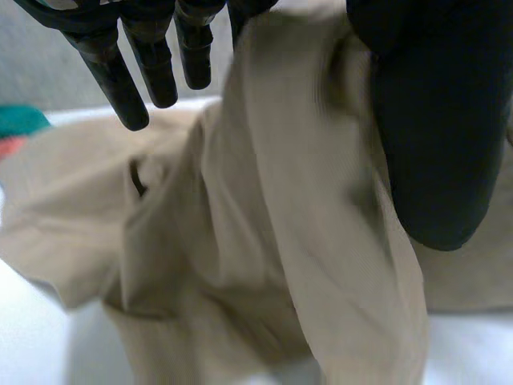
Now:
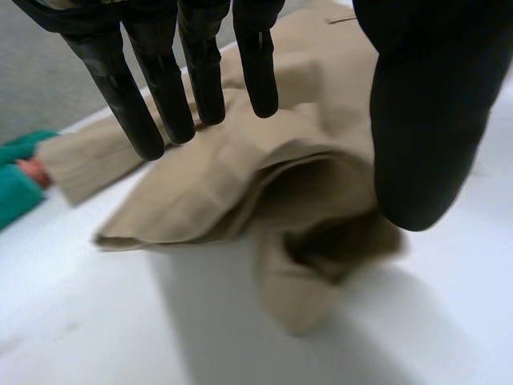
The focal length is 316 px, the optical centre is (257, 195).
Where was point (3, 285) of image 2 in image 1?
out of view
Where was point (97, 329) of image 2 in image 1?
out of view
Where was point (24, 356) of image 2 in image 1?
out of view
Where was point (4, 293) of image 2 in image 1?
out of view
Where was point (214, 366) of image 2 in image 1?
out of view
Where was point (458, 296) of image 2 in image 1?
out of view
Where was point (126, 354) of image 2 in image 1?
out of view
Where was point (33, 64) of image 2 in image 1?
[49, 47]
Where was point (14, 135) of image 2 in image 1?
[2, 101]
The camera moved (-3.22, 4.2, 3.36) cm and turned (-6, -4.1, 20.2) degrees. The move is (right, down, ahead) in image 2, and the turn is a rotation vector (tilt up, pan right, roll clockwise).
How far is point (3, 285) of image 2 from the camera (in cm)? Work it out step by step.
In image 1: out of view, so can't triangulate
Depth by eye ~ 22.9 cm
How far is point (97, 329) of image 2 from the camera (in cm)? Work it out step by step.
In image 1: out of view, so can't triangulate
Depth by eye ~ 17.0 cm
